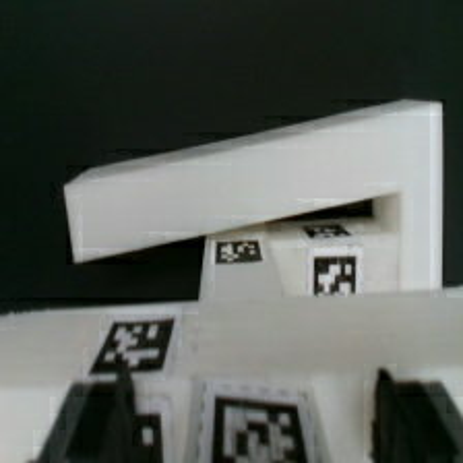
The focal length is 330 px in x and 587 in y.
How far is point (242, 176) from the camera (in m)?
0.149
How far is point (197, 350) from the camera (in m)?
0.092
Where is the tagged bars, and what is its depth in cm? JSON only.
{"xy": [135, 342], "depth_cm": 9.1}
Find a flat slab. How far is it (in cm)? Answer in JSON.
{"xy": [249, 176], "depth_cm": 14.9}
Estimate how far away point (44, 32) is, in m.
0.161
